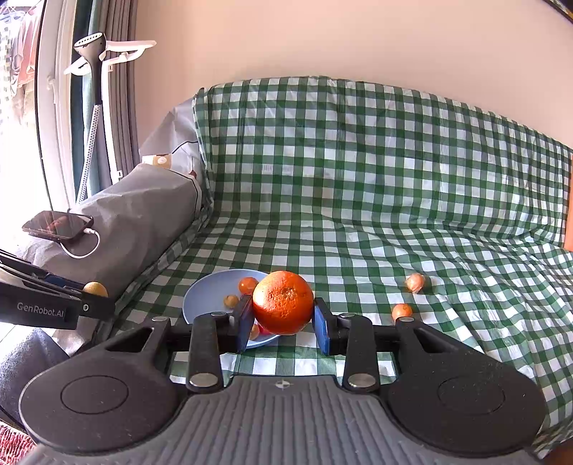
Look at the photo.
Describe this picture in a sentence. A black gripper holds a round orange-red item in front of a green and white checked cloth, with a plate and a few other small items lying on the cloth.
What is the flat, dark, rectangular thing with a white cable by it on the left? It looks like a phone.
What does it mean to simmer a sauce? To cook it gently just below boiling
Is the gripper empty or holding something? Holding something
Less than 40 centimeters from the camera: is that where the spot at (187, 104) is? no
